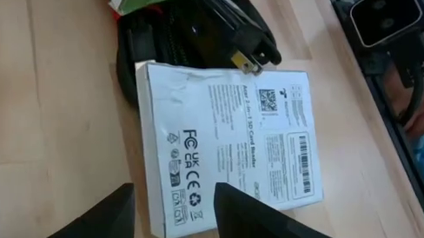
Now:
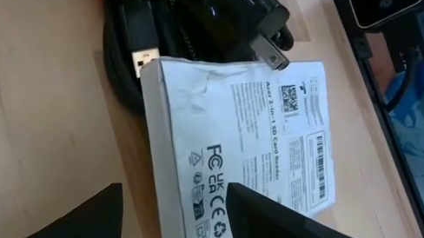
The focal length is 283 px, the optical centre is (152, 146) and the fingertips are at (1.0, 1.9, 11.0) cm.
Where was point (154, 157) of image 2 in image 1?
[142, 137]
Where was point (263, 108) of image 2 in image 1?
[239, 105]
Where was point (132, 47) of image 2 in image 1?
[135, 58]
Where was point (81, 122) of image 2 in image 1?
[96, 115]
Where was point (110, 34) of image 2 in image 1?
[121, 50]
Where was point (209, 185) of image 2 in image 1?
[185, 161]
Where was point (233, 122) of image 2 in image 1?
[209, 114]
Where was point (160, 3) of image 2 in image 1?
[160, 26]
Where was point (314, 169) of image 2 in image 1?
[296, 165]
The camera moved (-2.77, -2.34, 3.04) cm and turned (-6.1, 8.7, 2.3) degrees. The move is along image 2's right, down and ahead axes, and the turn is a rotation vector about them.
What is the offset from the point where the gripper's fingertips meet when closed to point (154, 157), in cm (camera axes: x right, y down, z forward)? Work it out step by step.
In image 1: (142, 137)
Lens distortion: small
Corrected for the turn = (142, 137) rotated by (6.1, -8.7, -2.3) degrees = (97, 107)
Shift in x = 97 - 154 = -57 px
Pixels from centre = 97 - 152 = -55 px
Depth = (focal length × move right - pixels from centre × move ahead) / shift = (283 × (-2.77) - (-55) × 3.04) / (-57) = (-783.91 - (-167.2)) / (-57) = -616.71 / (-57) = 10.8 cm
Right of the camera = (x - centre x) × depth / focal length = (154 - 152) × 10.8 / 283 = 0.1 cm
Down from the camera = (y - centre y) × depth / focal length = (157 - 146) × 10.8 / 283 = 0.4 cm
From the fingertips = (right, down, depth) - fingertips = (0.1, 0.4, 10.8) - (1.0, 1.9, 11.0) = (-0.9, -1.5, -0.2) cm
Between the fingers? maybe
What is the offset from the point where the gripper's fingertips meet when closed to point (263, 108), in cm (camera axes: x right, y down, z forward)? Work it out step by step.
In image 1: (239, 105)
Lens distortion: small
Corrected for the turn = (239, 105) rotated by (6.1, -8.7, -2.3) degrees = (193, 73)
Shift in x = 193 - 263 = -70 px
Pixels from centre = 193 - 152 = 41 px
Depth = (focal length × move right - pixels from centre × move ahead) / shift = (283 × (-2.77) - 41 × 3.04) / (-70) = (-783.91 - 124.64) / (-70) = -908.55 / (-70) = 13.0 cm
Right of the camera = (x - centre x) × depth / focal length = (263 - 152) × 13.0 / 283 = 5.1 cm
Down from the camera = (y - centre y) × depth / focal length = (108 - 146) × 13.0 / 283 = -1.7 cm
From the fingertips = (right, down, depth) - fingertips = (5.1, -1.7, 13.0) - (1.0, 1.9, 11.0) = (4.1, -3.6, 2.0) cm
Between the fingers? no
